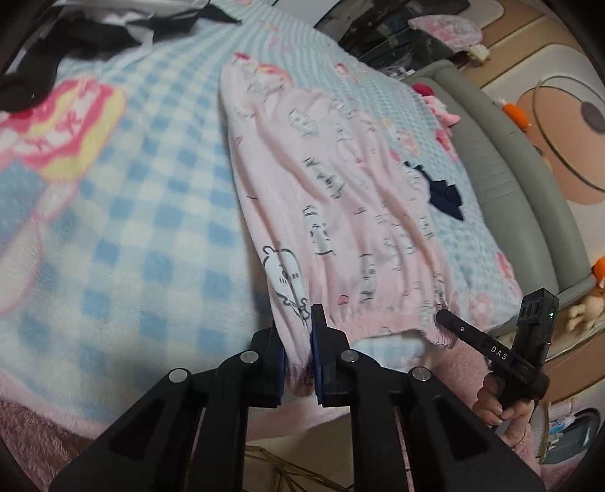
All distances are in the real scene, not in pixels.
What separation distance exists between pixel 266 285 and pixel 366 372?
0.08 meters

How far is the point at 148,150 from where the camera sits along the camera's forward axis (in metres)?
0.12

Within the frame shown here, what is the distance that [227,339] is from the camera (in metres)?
0.11

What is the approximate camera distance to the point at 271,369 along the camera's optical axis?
3.13 inches

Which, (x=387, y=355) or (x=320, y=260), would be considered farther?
(x=387, y=355)

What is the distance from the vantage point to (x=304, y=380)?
9.7cm

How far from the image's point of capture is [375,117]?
563 millimetres

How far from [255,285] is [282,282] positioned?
0.02m

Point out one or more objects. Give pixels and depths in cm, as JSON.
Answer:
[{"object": "pink cartoon-print pajama garment", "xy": [333, 189], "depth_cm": 18.9}, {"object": "blue-and-white checked fleece blanket", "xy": [151, 235], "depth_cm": 10.4}]

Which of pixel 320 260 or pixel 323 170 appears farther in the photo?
pixel 323 170

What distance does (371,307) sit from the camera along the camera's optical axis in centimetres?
17.1

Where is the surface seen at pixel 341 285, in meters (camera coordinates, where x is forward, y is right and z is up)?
(0.152, 0.029, -0.022)

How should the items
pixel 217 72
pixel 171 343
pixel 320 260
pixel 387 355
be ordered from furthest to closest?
pixel 217 72 → pixel 387 355 → pixel 320 260 → pixel 171 343

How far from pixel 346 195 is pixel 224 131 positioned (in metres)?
0.12

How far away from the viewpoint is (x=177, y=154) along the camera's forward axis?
13.7 cm

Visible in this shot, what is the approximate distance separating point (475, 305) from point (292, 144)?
47.9 centimetres

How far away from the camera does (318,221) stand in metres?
0.16

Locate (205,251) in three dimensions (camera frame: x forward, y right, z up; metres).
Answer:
(0.117, -0.049, 0.001)
